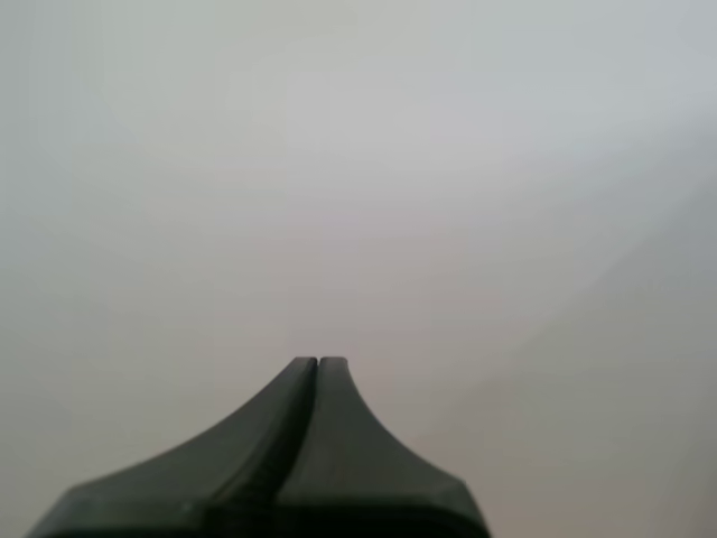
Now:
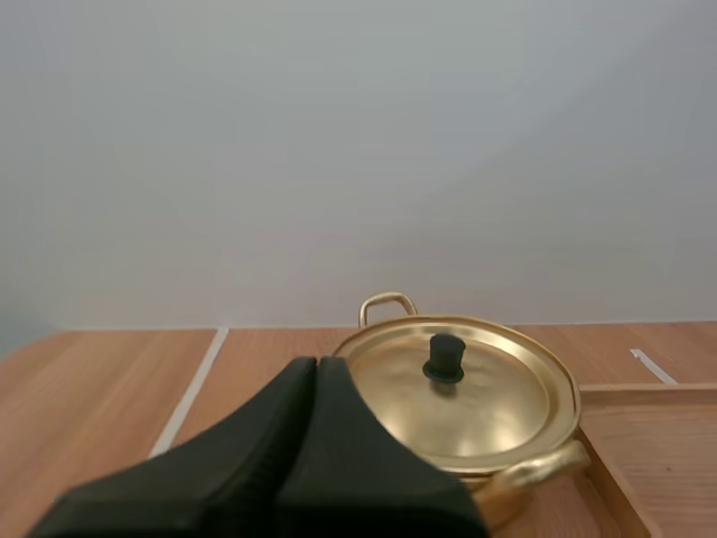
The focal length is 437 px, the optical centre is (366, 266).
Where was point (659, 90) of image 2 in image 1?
[529, 386]
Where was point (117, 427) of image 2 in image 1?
out of view
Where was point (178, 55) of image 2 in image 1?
[166, 386]
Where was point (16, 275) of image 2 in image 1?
out of view
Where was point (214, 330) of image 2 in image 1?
out of view
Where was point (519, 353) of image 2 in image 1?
out of view
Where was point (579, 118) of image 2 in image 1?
[476, 409]
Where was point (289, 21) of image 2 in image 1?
[254, 359]
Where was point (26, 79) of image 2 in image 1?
[36, 410]
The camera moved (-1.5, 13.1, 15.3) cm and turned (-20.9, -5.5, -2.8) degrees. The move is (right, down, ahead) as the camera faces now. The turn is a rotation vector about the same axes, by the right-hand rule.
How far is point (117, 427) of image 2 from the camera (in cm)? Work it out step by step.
In image 1: out of view, so can't triangulate
Depth by eye ≈ 35.7 cm
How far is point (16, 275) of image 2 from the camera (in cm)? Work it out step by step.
In image 1: out of view, so can't triangulate
Depth by eye ≈ 48.2 cm
